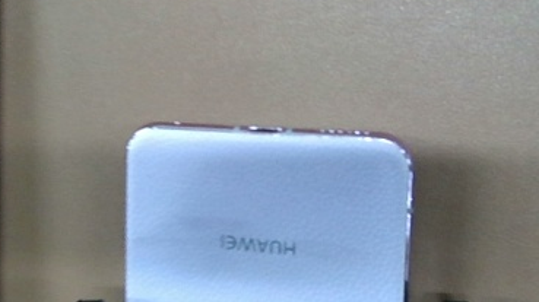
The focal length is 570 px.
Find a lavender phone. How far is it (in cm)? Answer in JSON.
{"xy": [263, 276], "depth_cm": 14.2}
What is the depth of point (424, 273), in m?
0.152
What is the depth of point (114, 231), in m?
0.162
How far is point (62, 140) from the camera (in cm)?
16.3
